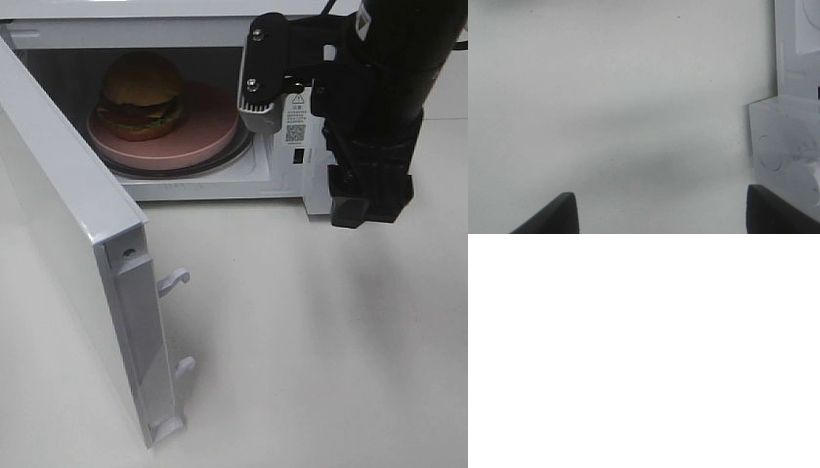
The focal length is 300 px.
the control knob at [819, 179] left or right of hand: right
